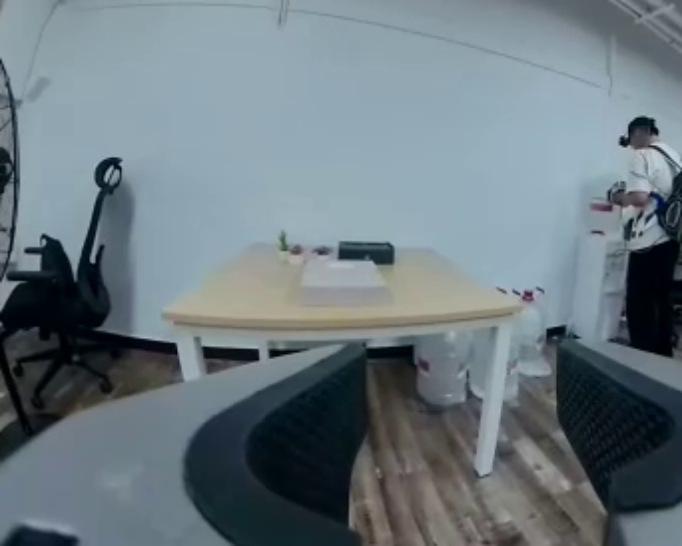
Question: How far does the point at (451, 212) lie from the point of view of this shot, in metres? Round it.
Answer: The depth is 1.76 m.

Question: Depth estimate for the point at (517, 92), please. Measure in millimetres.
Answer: 1548 mm from the camera.

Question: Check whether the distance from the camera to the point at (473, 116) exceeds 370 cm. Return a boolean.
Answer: false

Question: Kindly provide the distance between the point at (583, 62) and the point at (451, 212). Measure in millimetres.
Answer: Around 1739 mm, point to point.

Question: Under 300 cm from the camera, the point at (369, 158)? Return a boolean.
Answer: true

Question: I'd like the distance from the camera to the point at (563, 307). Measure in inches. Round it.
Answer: Maybe 77 in.

